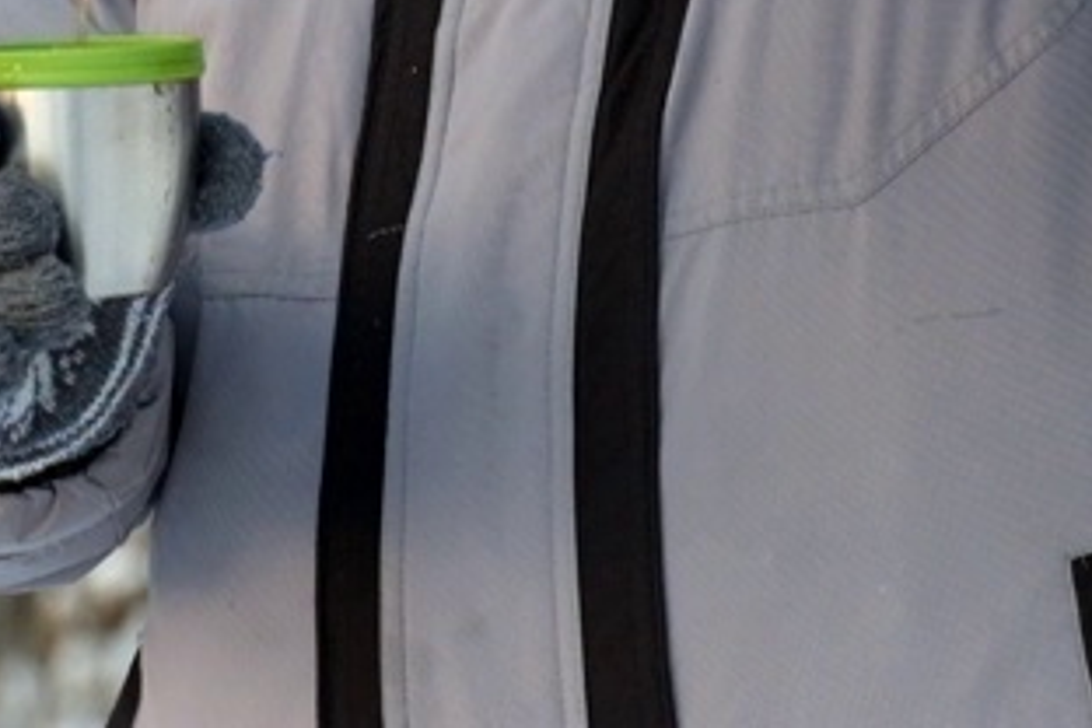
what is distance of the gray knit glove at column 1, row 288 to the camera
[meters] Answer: The depth of the gray knit glove at column 1, row 288 is 1.347 m.
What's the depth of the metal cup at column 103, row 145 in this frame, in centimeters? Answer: The distance between the lens and the metal cup at column 103, row 145 is 134.7 cm.
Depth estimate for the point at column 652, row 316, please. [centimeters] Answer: From the viewpoint of this photo, the point at column 652, row 316 is 142.1 cm away.
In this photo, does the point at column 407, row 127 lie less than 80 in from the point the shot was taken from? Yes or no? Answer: Yes.
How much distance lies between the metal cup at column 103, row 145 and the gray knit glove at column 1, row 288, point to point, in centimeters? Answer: Measured point to point, the metal cup at column 103, row 145 and the gray knit glove at column 1, row 288 are 5.0 cm apart.
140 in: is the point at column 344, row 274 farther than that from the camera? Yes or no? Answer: No.
